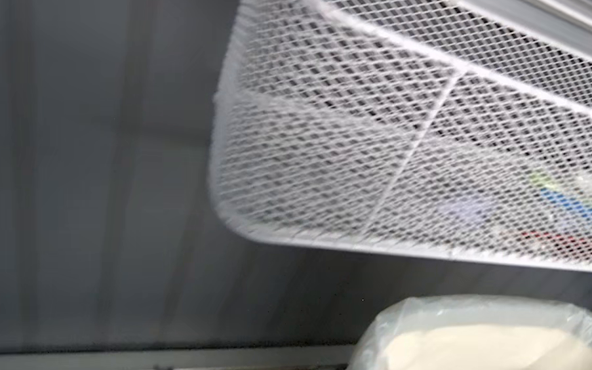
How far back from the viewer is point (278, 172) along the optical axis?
18.9cm

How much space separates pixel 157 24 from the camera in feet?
0.890

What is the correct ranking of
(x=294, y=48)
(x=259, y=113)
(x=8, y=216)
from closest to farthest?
(x=294, y=48)
(x=259, y=113)
(x=8, y=216)

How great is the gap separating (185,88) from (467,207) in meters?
0.191

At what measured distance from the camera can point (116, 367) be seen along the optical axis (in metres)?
0.513

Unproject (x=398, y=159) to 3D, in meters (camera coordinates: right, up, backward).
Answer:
(0.043, 0.010, -0.178)

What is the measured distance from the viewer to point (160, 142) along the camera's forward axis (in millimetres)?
336

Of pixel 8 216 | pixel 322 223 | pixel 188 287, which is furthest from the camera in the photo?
pixel 188 287

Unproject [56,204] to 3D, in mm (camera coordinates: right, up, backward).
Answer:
(-168, -10, -373)

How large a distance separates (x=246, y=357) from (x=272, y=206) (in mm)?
396

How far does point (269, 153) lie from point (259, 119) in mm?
15

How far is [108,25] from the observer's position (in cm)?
27.1

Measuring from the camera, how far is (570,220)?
0.278 m

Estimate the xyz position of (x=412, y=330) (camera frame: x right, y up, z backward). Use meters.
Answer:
(0.074, -0.084, -0.276)

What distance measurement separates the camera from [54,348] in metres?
0.522

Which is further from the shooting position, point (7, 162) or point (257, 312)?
point (257, 312)

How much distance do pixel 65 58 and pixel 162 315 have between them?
28.9cm

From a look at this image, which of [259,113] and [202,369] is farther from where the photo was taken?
[202,369]

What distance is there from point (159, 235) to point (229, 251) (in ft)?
0.199

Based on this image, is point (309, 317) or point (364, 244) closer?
point (364, 244)

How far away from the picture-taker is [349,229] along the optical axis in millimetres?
207

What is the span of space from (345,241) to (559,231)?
0.523 ft

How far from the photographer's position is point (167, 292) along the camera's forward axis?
1.558ft
